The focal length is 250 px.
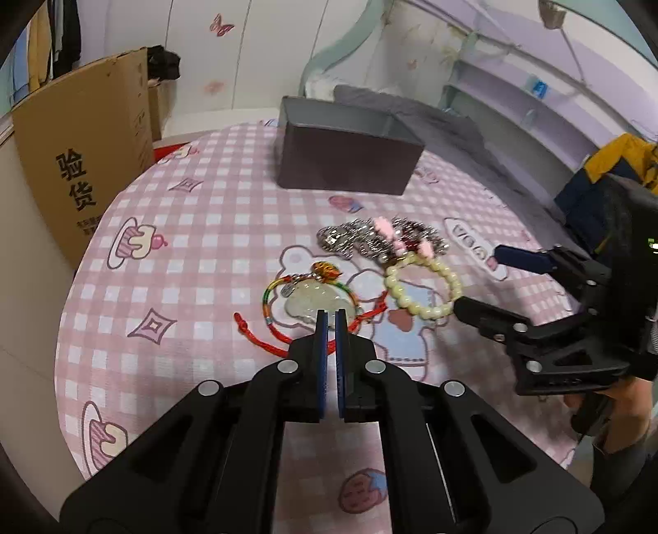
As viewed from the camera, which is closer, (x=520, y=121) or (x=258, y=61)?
(x=258, y=61)

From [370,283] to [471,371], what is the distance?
102mm

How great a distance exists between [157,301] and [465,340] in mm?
217

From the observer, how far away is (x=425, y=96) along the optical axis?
5.003ft

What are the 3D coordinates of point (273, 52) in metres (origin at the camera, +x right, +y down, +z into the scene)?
(-0.293, -1.032, 0.987)

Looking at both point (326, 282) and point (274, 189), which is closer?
point (326, 282)

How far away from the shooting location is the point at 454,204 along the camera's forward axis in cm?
29.9

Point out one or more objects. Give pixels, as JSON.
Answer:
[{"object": "jade pendant bracelet", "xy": [313, 302]}]

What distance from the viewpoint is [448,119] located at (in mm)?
1287

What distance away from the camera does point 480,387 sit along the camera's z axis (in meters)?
0.140

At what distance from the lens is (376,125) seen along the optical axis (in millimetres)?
291

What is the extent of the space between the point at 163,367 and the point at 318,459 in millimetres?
96

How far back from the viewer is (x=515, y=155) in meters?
1.251

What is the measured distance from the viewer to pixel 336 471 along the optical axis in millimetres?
93

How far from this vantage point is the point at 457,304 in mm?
144

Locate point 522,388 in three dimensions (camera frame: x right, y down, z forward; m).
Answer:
(0.094, 0.067, 0.085)

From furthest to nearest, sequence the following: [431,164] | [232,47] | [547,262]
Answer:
[232,47] → [431,164] → [547,262]

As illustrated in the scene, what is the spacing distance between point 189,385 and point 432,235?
0.217m
